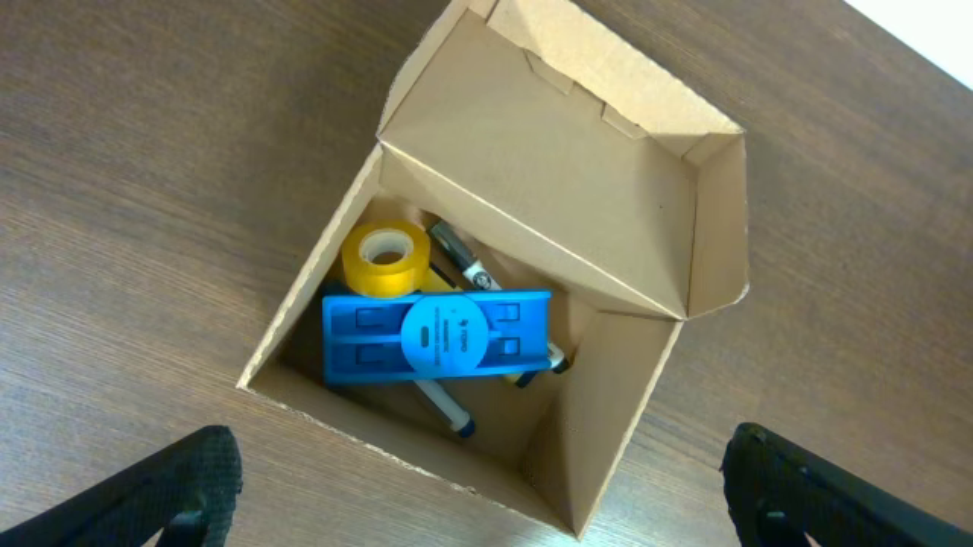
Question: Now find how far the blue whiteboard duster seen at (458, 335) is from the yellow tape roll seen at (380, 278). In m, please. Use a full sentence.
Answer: In the real scene, the yellow tape roll seen at (380, 278) and the blue whiteboard duster seen at (458, 335) are separated by 0.058 metres, point to point.

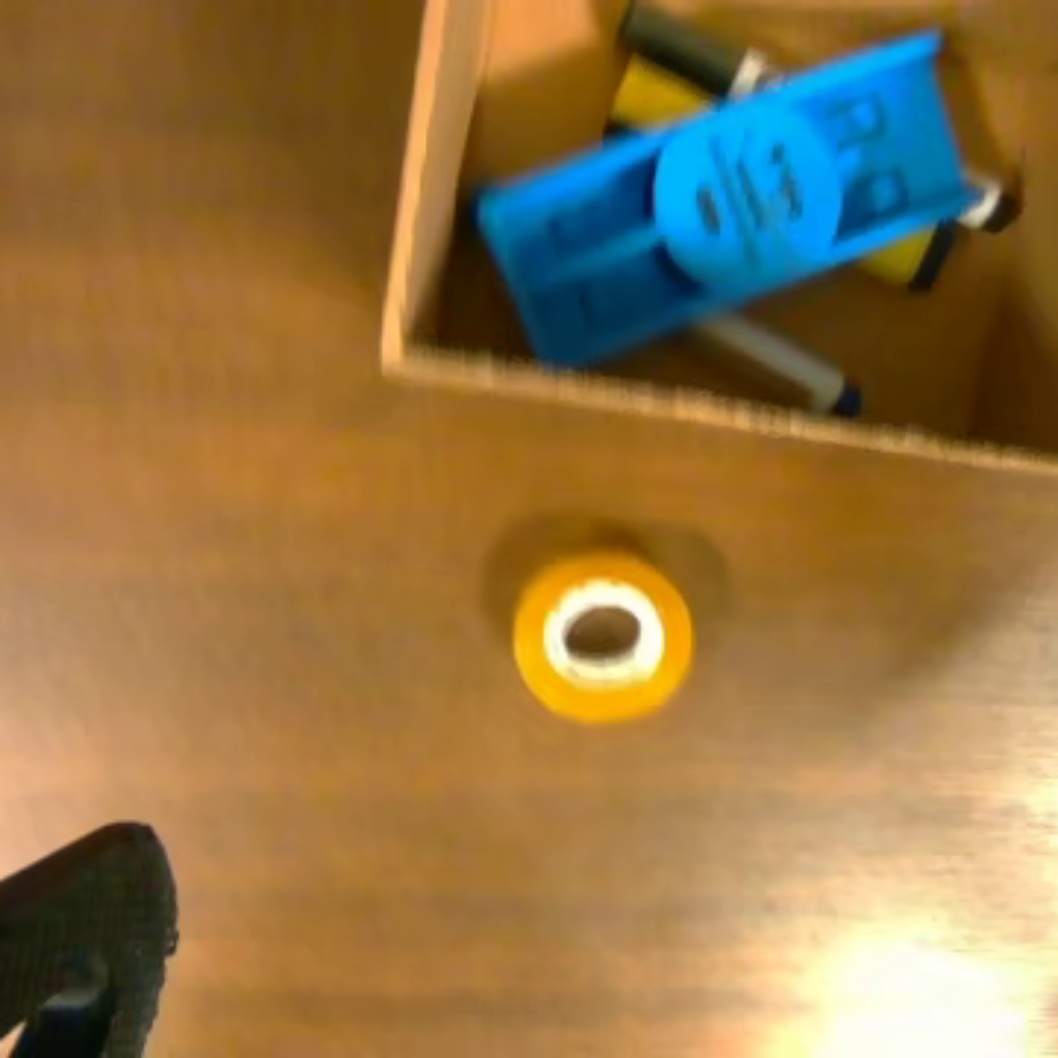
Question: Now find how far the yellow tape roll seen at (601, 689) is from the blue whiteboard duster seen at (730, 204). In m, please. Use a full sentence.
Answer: In the real scene, the blue whiteboard duster seen at (730, 204) and the yellow tape roll seen at (601, 689) are separated by 0.154 metres, point to point.

